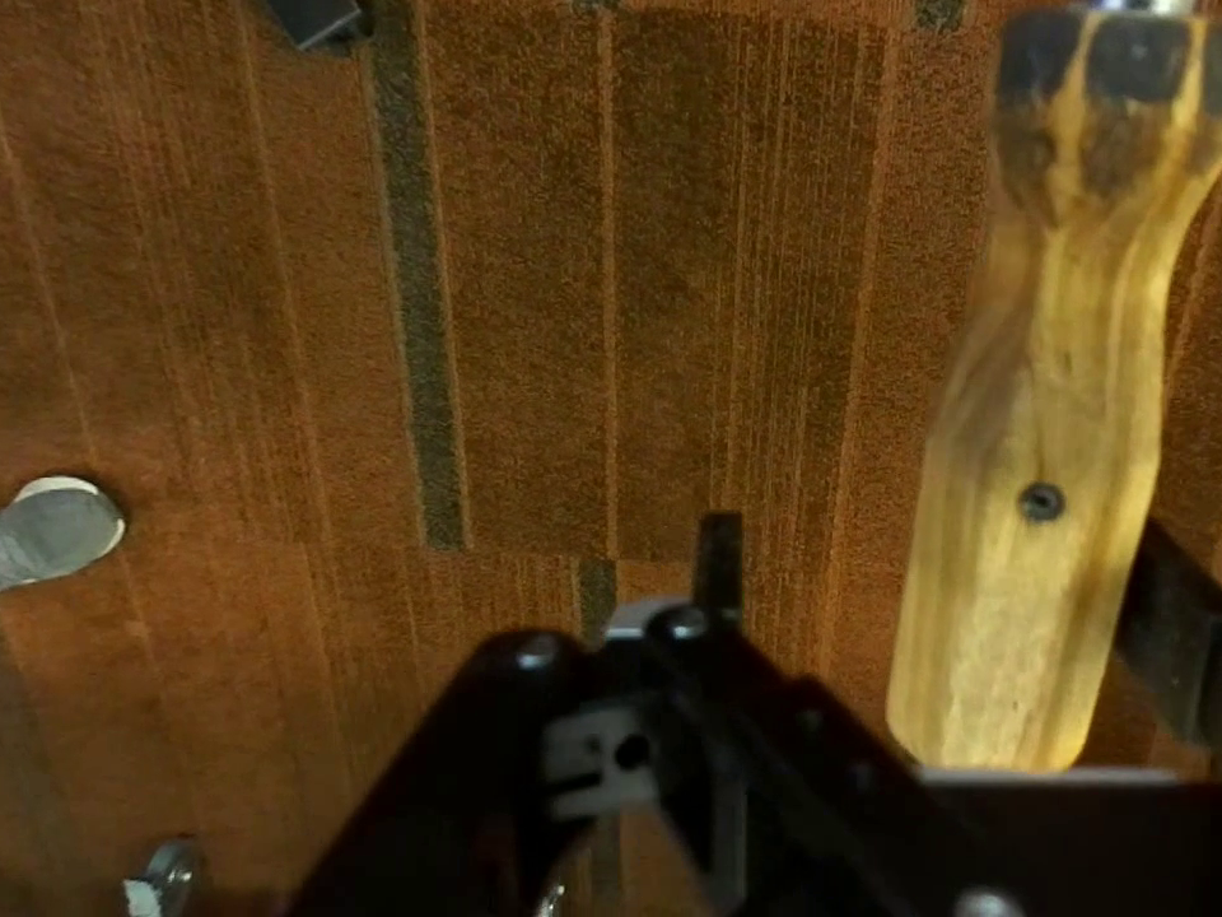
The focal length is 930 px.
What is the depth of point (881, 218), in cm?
96.3
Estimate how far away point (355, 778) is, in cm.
133.1
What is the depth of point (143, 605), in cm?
119.5
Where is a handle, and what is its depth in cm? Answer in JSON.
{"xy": [1027, 510], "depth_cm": 13.6}
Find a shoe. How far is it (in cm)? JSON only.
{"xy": [49, 535], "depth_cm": 109.5}
